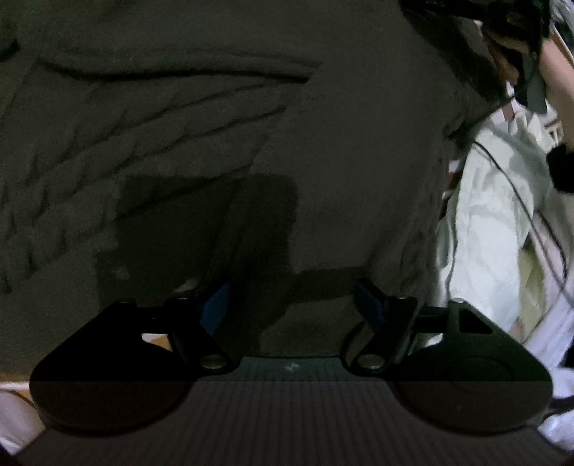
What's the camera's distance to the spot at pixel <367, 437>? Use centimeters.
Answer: The z-distance from the camera to the spot at pixel <367, 437> is 3.7 cm.
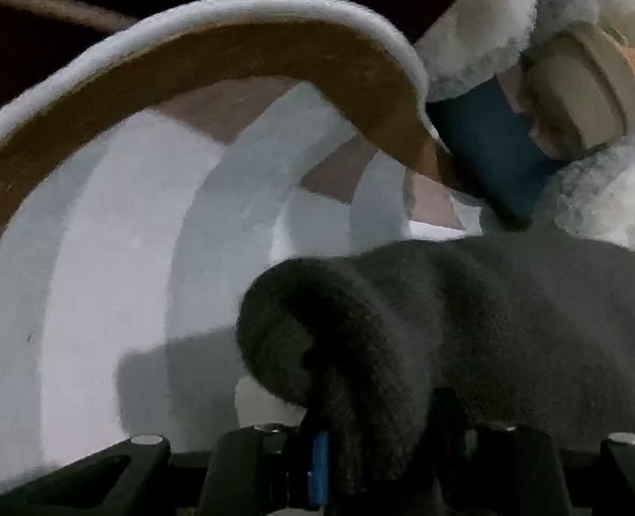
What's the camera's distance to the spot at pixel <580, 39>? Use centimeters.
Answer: The z-distance from the camera to the spot at pixel <580, 39> is 36.3 cm.
